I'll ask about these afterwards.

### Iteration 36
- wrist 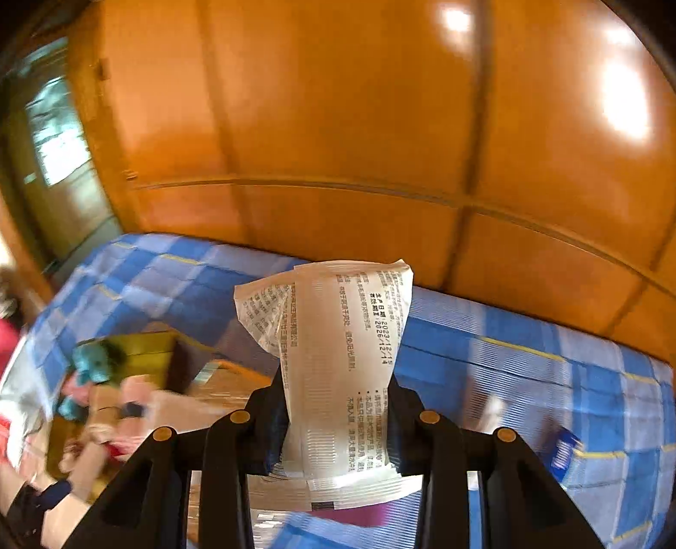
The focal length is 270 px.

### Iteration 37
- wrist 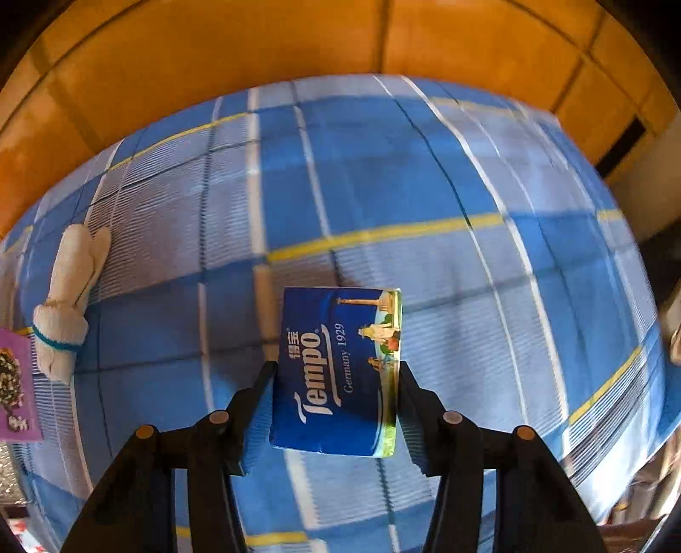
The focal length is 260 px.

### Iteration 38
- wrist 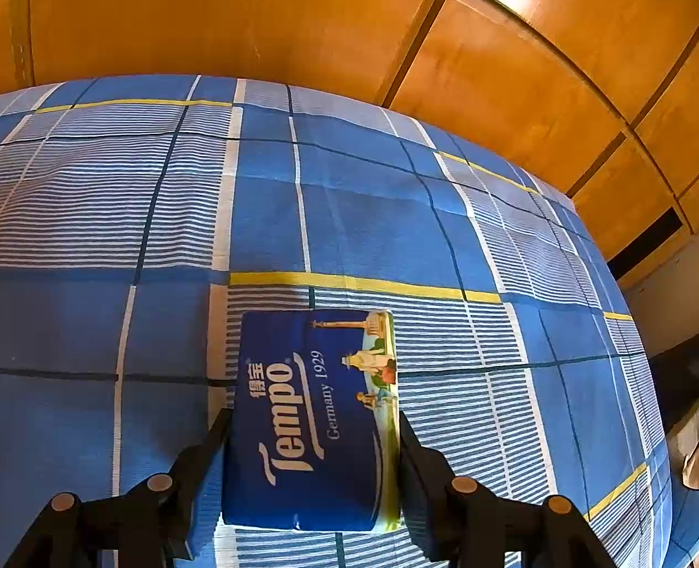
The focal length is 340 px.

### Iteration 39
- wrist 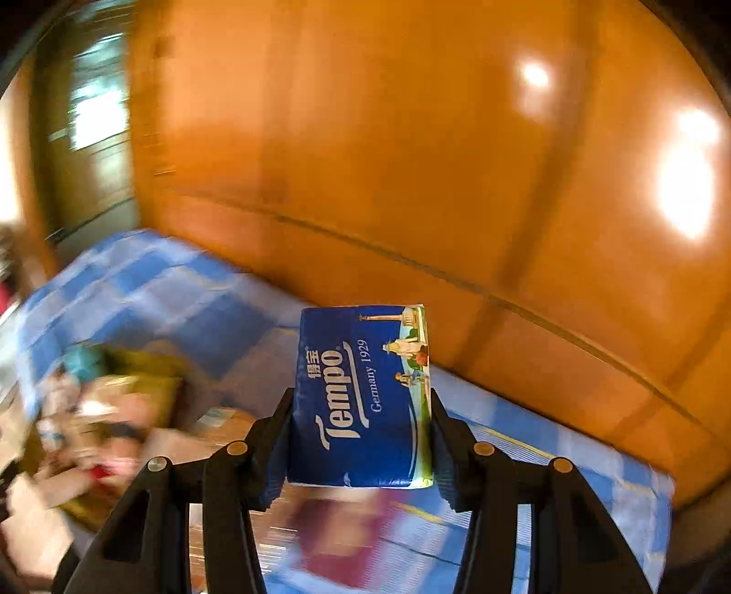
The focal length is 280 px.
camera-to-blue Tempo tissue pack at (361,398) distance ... 9.5cm
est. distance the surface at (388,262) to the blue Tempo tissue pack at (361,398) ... 32.8cm
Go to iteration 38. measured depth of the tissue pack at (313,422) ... 9.1cm
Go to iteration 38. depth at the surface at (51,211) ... 12.7cm
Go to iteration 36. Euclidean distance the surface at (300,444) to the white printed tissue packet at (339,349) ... 3.7cm
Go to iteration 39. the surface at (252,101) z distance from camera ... 32.4cm
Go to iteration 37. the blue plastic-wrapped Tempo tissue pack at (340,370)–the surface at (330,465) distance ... 6.3cm
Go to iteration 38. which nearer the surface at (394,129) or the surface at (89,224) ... The surface at (89,224)
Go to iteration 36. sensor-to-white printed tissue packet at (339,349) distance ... 9.0cm
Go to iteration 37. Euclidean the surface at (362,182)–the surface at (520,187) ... 15.4cm
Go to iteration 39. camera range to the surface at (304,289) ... 52.0cm
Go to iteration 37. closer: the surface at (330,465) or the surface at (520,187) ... The surface at (330,465)
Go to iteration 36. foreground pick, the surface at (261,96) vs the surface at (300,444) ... The surface at (300,444)
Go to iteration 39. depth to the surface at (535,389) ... 39.8cm
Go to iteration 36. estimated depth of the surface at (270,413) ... 7.4cm
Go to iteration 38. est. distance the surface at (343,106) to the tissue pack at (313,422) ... 28.6cm
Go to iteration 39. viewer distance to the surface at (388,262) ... 40.2cm
